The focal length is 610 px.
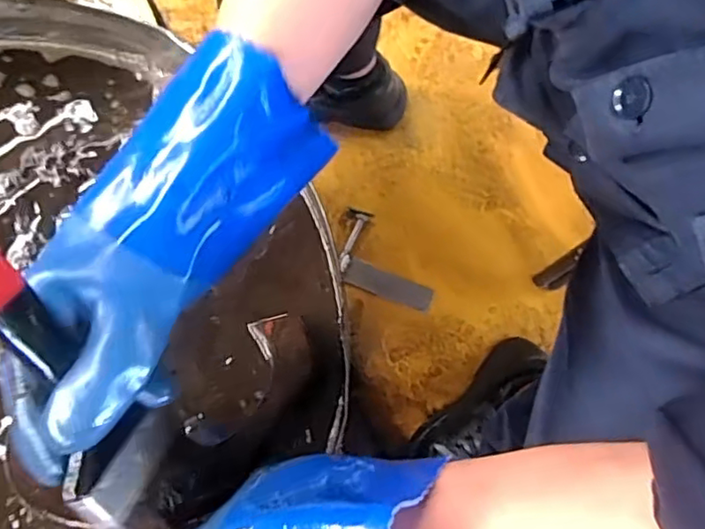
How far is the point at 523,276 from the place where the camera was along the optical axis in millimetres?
846

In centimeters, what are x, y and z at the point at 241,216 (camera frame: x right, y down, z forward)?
(-6.0, -2.6, 32.9)

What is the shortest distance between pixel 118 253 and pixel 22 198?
0.897 feet

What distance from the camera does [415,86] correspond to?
871mm

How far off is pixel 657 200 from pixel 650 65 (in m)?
0.076

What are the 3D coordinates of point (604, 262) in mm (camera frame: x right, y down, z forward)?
(192, -2, 467)

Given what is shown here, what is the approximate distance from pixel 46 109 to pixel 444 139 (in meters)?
0.524

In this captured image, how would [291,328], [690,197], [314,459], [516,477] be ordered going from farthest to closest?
[291,328] → [314,459] → [516,477] → [690,197]

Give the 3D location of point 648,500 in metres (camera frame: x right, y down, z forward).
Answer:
(0.141, 0.111, 0.296)

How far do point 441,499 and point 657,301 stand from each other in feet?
0.686

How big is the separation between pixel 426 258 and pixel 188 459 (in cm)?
51.5

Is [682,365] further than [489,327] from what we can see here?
No

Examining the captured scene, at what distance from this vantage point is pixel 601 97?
30.8 centimetres

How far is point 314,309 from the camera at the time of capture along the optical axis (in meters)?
0.512

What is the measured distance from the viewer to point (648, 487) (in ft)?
0.986

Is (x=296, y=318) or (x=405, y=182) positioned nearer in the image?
(x=296, y=318)

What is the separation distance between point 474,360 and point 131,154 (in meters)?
0.606

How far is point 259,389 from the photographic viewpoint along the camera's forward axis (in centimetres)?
51.6

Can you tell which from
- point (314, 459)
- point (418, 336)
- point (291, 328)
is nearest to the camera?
point (314, 459)

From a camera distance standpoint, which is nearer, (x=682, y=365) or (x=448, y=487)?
(x=448, y=487)

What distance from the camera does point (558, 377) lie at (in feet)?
1.410

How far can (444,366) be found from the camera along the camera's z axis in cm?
82.5

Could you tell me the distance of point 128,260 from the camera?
0.306 metres
